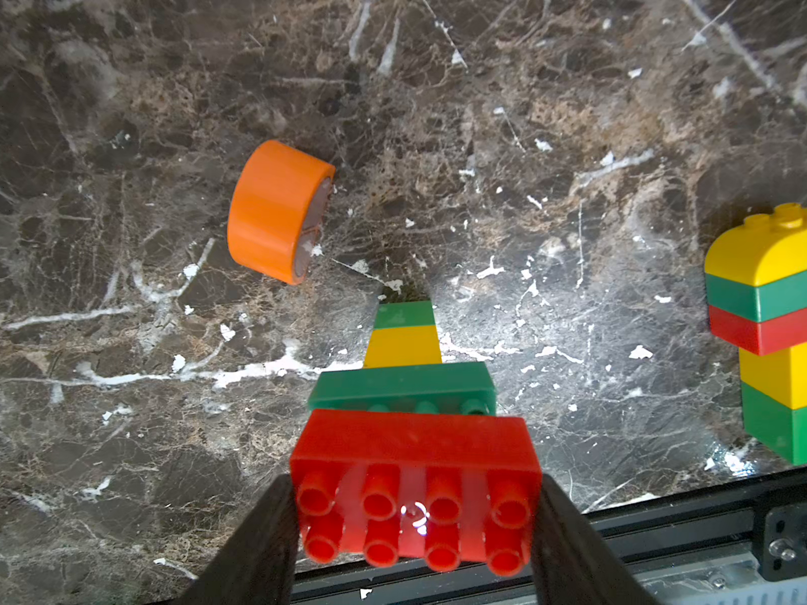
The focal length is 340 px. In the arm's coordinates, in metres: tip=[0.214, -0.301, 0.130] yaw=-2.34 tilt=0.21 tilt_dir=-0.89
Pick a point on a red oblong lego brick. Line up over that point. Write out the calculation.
Red oblong lego brick: at (414, 455)
Spot straight below the gripper: (410, 495)
Gap right in the image ≈ 0.001 m
Gap up in the image ≈ 0.016 m
Image right, in the arm's axes = (cos(yaw), sin(yaw)) = (cos(-2.34), sin(-2.34)) = (-0.696, -0.718)
Image up, in the arm's axes = (-sin(yaw), cos(yaw)) = (0.718, -0.696)
Move = gap right × image right + gap up × image up = 0.001 × (-0.696, -0.718) + 0.016 × (0.718, -0.696) = (0.011, -0.012) m
New position = tip + move = (0.214, -0.301) + (0.011, -0.012) = (0.225, -0.313) m
Length of the move = √(0.011² + (-0.012)²) = 0.016 m
Lined up before the move (within 0.02 m)? 0.016 < 0.02, so yes
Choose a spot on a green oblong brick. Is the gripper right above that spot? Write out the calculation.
Green oblong brick: at (403, 385)
Spot straight below the gripper: (410, 495)
Gap right in the image ≈ -0.002 m
Gap up in the image ≈ 0.019 m
Image right, in the arm's axes = (cos(yaw), sin(yaw)) = (cos(-2.34), sin(-2.34)) = (-0.696, -0.718)
Image up, in the arm's axes = (-sin(yaw), cos(yaw)) = (0.718, -0.696)
Move = gap right × image right + gap up × image up = -0.002 × (-0.696, -0.718) + 0.019 × (0.718, -0.696) = (0.015, -0.012) m
New position = tip + move = (0.214, -0.301) + (0.015, -0.012) = (0.229, -0.313) m
Length of the move = √(0.015² + (-0.012)²) = 0.019 m
Lined up (within 0.02 m)? 0.019 < 0.02, so yes
